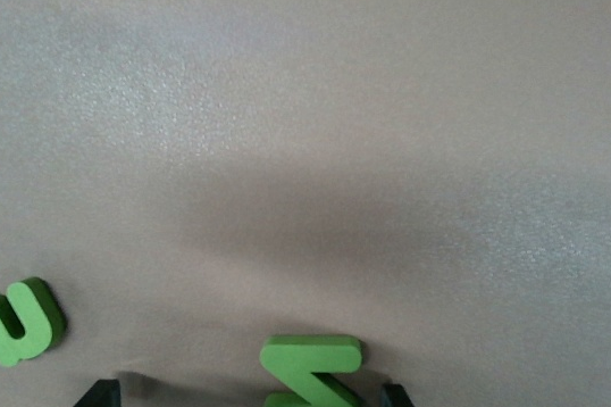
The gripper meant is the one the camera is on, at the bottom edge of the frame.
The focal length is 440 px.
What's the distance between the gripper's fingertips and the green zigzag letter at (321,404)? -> ~3.5 cm
